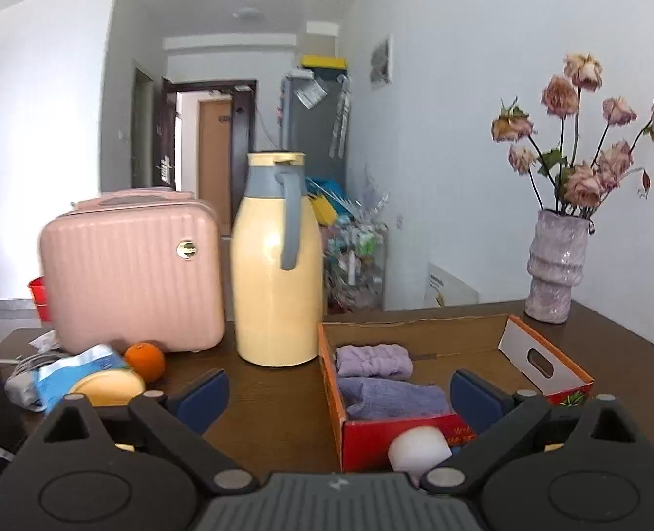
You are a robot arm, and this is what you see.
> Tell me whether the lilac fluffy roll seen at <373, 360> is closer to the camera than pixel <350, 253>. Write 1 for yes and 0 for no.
1
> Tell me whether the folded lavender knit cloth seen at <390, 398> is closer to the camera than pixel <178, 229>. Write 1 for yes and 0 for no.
1
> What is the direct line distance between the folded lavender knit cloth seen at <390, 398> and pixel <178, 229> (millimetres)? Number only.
362
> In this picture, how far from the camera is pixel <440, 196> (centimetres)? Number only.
160.6
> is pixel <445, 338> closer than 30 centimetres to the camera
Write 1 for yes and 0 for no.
0
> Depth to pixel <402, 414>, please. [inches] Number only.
14.9
